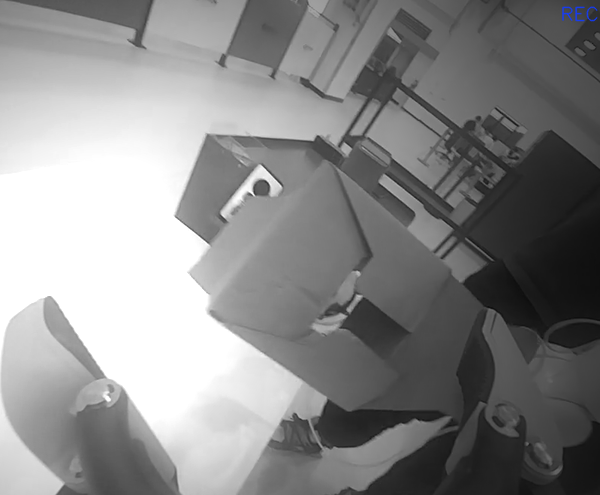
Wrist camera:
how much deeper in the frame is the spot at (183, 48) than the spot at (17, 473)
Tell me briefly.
Around 3.843 m, I think.

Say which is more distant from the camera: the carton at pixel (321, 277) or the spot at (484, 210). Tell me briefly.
the spot at (484, 210)

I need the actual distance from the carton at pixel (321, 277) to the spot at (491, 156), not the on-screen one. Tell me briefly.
Somewhere around 1.707 m.

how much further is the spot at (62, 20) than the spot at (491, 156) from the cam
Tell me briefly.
The spot at (62, 20) is 1.480 m farther back.

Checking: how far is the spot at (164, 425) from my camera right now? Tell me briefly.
The camera is 0.407 m from the spot at (164, 425).

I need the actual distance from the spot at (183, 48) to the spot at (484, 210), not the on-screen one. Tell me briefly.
The distance is about 3.780 m.

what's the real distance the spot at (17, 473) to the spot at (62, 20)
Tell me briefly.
They're about 3.844 m apart.

